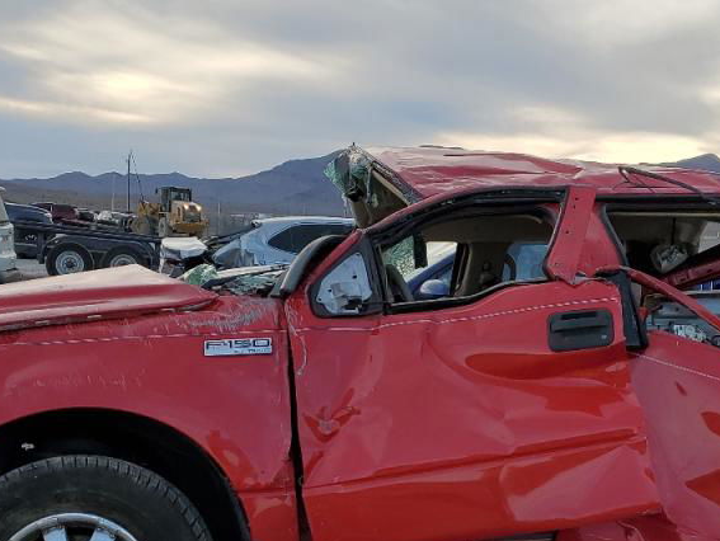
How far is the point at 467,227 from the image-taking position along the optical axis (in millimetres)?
4856

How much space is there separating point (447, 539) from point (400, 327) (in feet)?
2.52

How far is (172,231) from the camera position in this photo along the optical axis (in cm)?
3301

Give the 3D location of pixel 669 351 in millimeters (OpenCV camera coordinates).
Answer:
(1123, 287, 3788)

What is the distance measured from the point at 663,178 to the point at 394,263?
1.15 metres

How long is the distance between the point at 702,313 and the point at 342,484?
143 cm

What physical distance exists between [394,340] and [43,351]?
3.83 ft

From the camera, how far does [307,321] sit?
12.6 ft

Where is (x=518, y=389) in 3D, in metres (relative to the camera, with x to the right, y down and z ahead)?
(0.56, 0.42, 3.74)

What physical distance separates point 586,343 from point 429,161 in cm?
128

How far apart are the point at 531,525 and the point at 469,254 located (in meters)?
2.00

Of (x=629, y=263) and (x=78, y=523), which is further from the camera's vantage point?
(x=629, y=263)

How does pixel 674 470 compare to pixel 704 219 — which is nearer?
pixel 674 470

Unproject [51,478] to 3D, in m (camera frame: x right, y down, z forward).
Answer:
(-1.01, 0.69, 3.69)

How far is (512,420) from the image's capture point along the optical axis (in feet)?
12.2

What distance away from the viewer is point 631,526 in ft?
12.5

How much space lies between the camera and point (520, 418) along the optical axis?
3.72m

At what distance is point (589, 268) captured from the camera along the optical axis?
155 inches

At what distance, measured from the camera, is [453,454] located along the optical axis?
12.1ft

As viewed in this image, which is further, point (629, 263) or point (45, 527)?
point (629, 263)

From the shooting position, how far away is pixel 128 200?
5042cm
